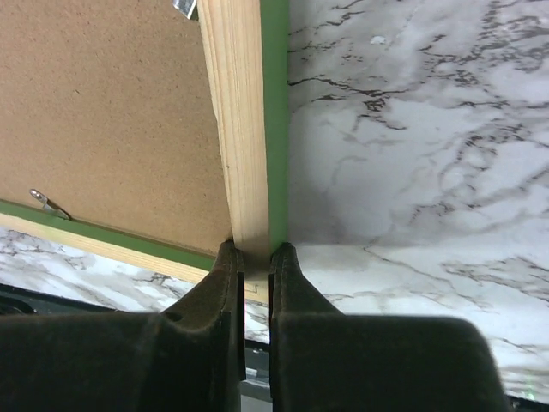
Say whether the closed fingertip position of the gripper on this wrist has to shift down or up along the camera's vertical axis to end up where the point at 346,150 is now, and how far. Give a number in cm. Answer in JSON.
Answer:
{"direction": "up", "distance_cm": 3.9}

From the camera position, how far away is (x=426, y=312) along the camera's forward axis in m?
0.162

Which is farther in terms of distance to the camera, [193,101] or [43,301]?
[43,301]

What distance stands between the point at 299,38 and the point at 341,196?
0.058 metres

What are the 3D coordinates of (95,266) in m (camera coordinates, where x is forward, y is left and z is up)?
(0.250, 0.135, -0.044)

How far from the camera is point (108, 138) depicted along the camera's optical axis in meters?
0.130

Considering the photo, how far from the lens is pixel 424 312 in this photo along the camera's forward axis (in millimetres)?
163

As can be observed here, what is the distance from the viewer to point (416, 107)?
9.5 centimetres

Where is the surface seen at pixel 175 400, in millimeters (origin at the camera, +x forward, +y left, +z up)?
(37, 11, -21)

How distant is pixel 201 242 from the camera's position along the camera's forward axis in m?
0.155

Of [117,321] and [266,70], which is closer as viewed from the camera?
[117,321]

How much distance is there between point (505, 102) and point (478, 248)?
0.192 feet

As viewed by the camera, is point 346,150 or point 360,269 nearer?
point 346,150

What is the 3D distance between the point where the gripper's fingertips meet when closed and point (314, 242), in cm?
2.3

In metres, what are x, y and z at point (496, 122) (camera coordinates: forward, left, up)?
(0.091, -0.060, 0.023)

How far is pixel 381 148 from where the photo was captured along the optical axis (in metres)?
0.108

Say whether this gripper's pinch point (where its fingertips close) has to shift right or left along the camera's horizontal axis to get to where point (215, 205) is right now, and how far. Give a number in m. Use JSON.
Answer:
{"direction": "left", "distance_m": 0.018}

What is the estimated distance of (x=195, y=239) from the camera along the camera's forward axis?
6.10 inches

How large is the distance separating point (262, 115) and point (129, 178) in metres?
0.077

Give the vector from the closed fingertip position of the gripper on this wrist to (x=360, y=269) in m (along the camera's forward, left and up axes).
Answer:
(0.006, -0.045, -0.009)

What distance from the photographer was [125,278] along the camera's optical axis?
248mm

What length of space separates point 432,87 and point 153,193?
111 millimetres

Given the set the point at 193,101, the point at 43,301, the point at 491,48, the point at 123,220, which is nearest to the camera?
the point at 491,48

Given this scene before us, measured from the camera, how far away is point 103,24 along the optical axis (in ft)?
0.331

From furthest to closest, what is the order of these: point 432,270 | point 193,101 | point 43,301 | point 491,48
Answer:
1. point 43,301
2. point 432,270
3. point 193,101
4. point 491,48

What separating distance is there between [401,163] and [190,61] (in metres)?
0.073

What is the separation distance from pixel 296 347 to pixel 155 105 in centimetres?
10.4
